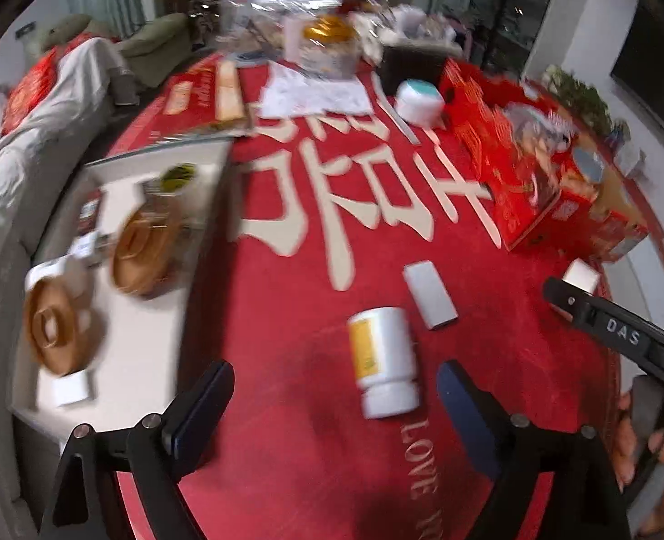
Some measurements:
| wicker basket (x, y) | not visible |
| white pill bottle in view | yes |
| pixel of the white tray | (138,341) |
